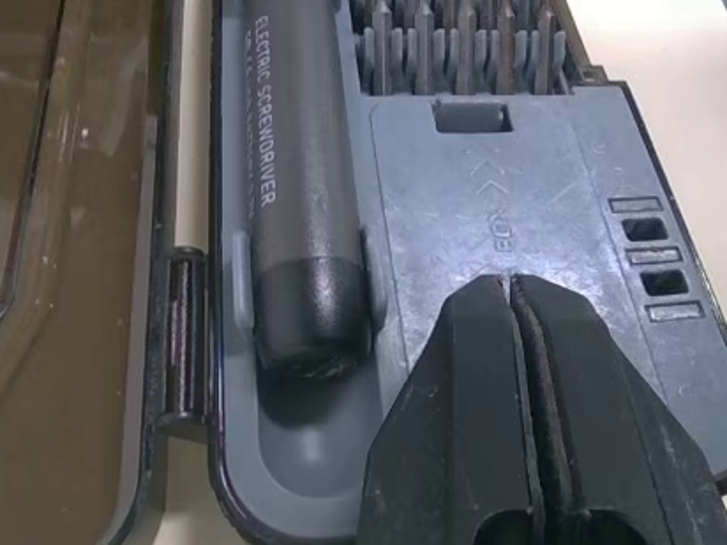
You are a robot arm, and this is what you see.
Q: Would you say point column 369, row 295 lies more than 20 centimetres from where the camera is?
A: no
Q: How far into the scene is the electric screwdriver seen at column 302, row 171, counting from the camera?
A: 10.5 centimetres
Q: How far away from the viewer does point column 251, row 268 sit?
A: 10.4 centimetres
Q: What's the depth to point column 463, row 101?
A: 12.2 centimetres
